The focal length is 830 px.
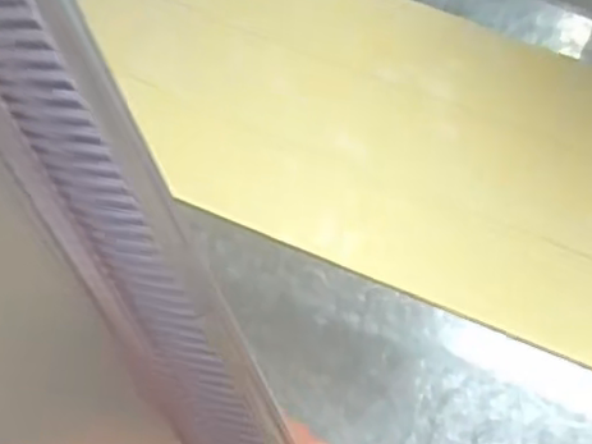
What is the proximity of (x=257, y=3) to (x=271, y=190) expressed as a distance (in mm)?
177

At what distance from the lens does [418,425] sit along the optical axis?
1.821 feet

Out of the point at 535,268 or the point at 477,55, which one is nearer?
the point at 535,268

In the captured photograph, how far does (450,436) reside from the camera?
0.545 m

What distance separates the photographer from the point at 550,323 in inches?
22.32

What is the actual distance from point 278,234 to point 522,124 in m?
0.211

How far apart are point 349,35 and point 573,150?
209 mm

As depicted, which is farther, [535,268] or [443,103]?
[443,103]

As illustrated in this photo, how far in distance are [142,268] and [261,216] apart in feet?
1.349

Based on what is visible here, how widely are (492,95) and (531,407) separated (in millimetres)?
258

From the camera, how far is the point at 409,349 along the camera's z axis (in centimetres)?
58.0

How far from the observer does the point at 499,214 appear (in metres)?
0.616

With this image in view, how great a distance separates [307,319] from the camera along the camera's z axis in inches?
23.59

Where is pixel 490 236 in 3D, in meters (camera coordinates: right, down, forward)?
(0.146, 0.010, 0.609)

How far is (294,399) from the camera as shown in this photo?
0.580m

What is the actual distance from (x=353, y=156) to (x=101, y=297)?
46.0cm

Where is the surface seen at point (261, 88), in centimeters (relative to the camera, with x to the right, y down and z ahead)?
(-2.4, -10.4, 67.9)

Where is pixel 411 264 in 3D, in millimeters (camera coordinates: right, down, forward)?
(85, 31, 605)

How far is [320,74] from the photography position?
2.254 ft

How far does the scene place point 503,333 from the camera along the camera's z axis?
568 millimetres
